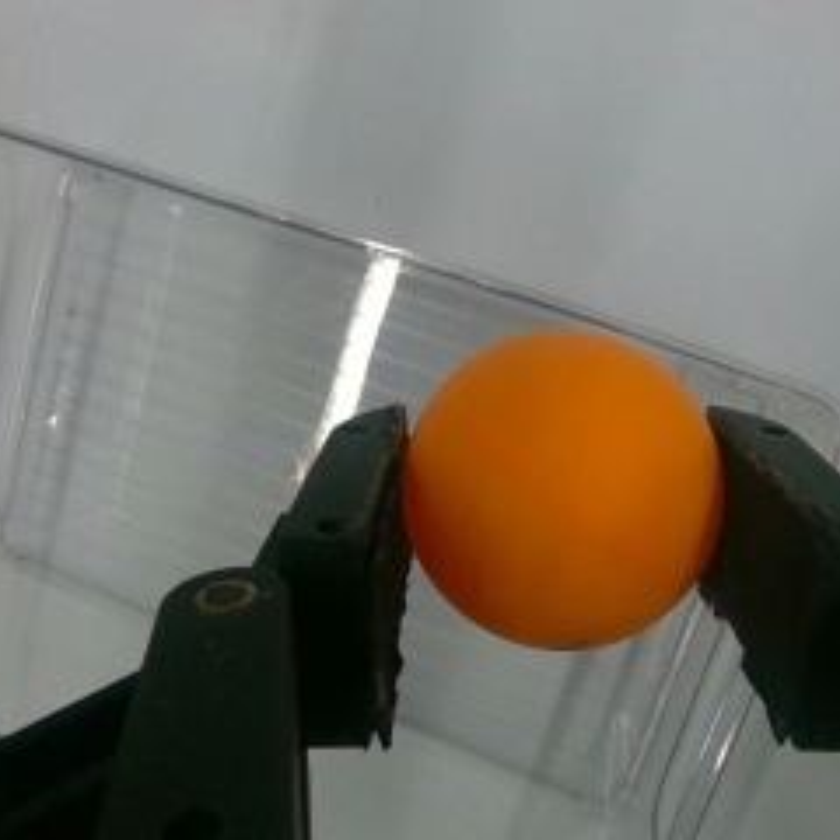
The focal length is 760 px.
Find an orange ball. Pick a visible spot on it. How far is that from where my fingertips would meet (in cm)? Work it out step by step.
Where the fingertips would meet: pixel (555, 470), depth ≈ 11.4 cm
Orange ball: pixel (565, 467), depth ≈ 7.6 cm
Forward = object depth - fingertip depth = 7.6 - 11.4 = -3.8 cm
Right of the fingertips ≈ -0.2 cm
Down from the fingertips ≈ -0.3 cm
Total distance = sqrt(forward^2 + right^2 + down^2) = sqrt((-3.8)^2 + (-0.2)^2 + (-0.3)^2) = 3.8 cm
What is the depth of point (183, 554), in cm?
28.3
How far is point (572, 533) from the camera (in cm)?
7.5
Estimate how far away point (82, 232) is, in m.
0.274
